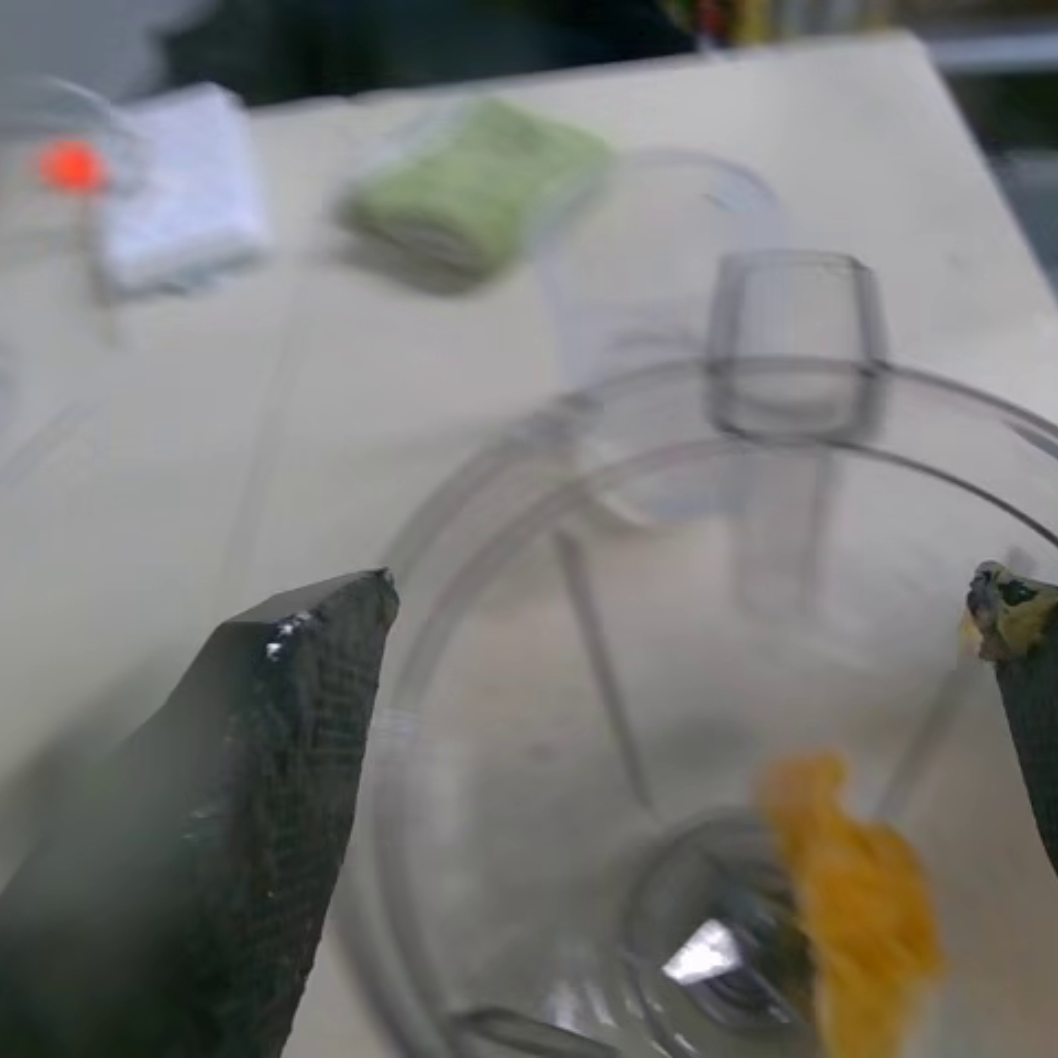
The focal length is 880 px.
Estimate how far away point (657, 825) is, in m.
0.278
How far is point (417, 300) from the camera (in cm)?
47.2
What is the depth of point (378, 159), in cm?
55.2
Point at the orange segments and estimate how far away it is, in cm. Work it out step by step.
Location: (851, 904)
Edge pixels: (799, 918), (928, 887)
Span in the image = √((928 − 799)² + (918 − 887)²) = 133 px
Real span ≈ 3.3 cm
Distance from the camera = focal length × real span / span in the image = 880 × 3.3 / 133 = 21.8 cm
